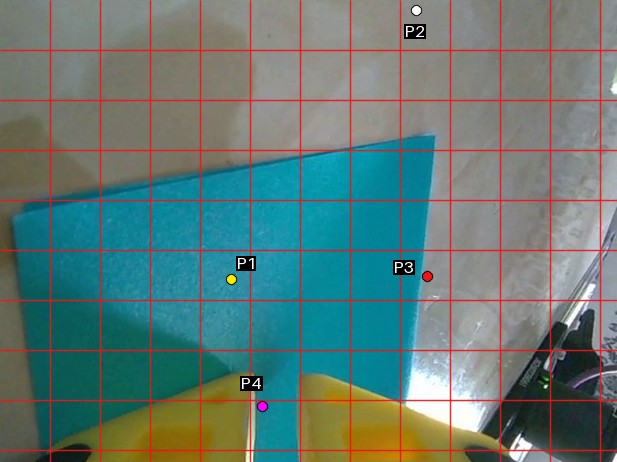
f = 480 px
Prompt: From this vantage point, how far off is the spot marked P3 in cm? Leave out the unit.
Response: 15.5

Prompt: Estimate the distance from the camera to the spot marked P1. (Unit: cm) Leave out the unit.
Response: 8.0

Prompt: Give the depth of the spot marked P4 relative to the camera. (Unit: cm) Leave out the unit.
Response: 10.0

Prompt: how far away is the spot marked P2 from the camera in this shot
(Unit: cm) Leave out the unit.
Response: 9.7

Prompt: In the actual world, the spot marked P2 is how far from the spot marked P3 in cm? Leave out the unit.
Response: 8.5

